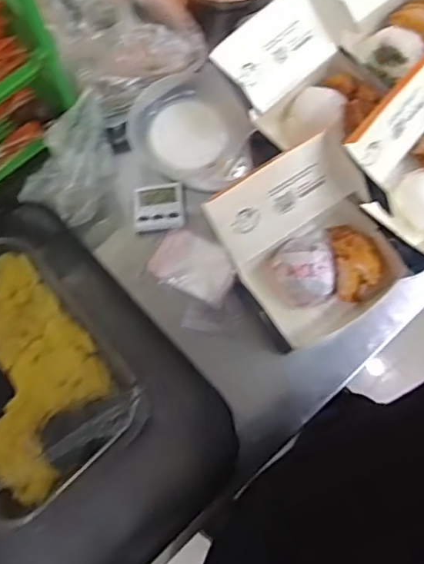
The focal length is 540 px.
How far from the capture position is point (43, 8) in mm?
741

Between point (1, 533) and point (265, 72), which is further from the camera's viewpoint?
point (265, 72)

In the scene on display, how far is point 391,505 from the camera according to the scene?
2.460ft

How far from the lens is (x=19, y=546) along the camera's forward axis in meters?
0.67

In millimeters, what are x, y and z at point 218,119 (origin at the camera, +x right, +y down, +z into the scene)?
(10, -230, 729)

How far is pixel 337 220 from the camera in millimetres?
723

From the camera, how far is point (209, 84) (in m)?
0.72

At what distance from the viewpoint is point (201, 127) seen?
73.5 centimetres

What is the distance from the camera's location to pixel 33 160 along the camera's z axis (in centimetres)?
73.5

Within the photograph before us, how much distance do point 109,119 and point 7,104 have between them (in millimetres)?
167

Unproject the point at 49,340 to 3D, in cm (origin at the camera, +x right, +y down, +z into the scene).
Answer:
(-19.6, 6.6, 65.8)

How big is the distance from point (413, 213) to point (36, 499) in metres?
0.57

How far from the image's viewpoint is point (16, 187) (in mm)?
735

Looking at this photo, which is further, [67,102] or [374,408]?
[374,408]

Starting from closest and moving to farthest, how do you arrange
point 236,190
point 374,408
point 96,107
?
point 236,190
point 96,107
point 374,408

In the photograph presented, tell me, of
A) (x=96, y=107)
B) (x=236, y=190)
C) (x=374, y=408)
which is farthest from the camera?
(x=374, y=408)

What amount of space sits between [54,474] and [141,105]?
46.7 cm

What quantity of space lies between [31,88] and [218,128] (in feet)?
0.98

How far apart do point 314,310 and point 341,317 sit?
0.04 metres

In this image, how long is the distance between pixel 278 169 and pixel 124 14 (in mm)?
382

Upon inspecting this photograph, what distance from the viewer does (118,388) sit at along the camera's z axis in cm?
65.8

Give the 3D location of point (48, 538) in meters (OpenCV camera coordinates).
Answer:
(-0.194, 0.295, 0.684)

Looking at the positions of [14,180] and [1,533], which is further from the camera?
[14,180]
